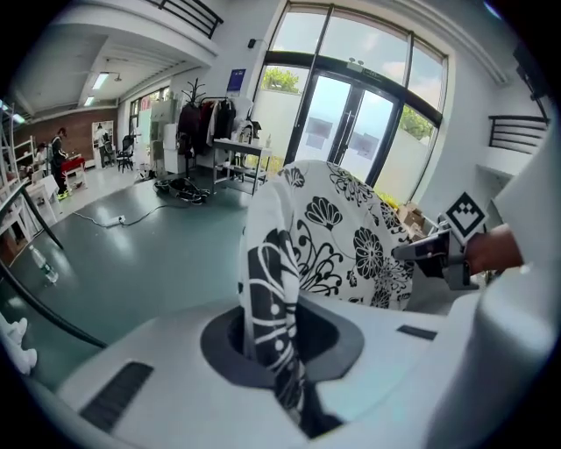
[INFO] point (177, 173) camera distance: 7 feet
[INFO] depth reading for point (212, 160): 8 feet
[INFO] nearer of point (372, 137) and point (160, 192): Point (160, 192)
[INFO] closest to lens, point (266, 103) or point (167, 217): Point (167, 217)
[INFO] point (330, 147) camera distance: 7 feet
[INFO] Euclidean point (330, 147)–point (266, 103): 5 feet
[INFO] estimated 3D distance, point (372, 137) to point (212, 160): 10 feet
